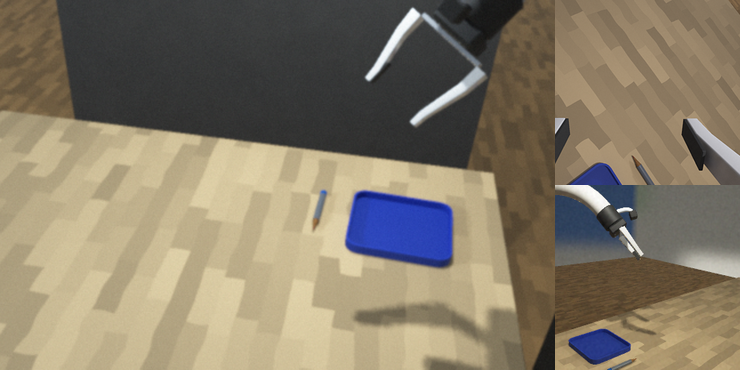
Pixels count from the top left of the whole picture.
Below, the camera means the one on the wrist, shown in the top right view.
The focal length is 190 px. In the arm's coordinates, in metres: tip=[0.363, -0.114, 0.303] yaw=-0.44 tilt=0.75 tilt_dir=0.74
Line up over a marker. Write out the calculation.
Marker: pixel (643, 172)
Where the gripper would land if it went straight down: (575, 150)
Gap right in the picture ≈ 0.140 m
Gap up in the picture ≈ -0.042 m
Picture right, in the arm's axes = (cos(yaw), sin(yaw)) = (cos(-0.44), sin(-0.44)) = (0.905, -0.426)
Picture up, in the arm's axes = (-sin(yaw), cos(yaw)) = (0.426, 0.905)
Move = gap right · picture right + gap up · picture up = 0.140 · (0.905, -0.426) + (-0.042) · (0.426, 0.905) = (0.109, -0.098) m
Target = tip + move = (0.363, -0.114) + (0.109, -0.098) = (0.472, -0.212) m
Distance to move = √(0.109² + (-0.098)²) = 0.147 m
Lined up already (within 0.02 m)? 0.147 ≥ 0.02, so no
